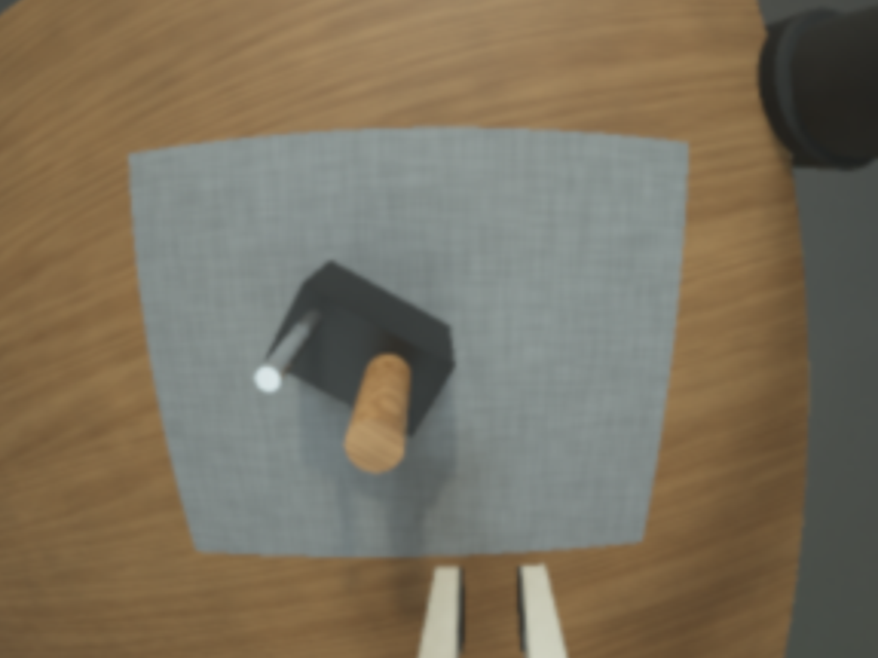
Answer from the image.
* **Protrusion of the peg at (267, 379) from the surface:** 6 cm
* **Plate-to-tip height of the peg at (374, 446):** 6 cm
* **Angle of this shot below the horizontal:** 75°
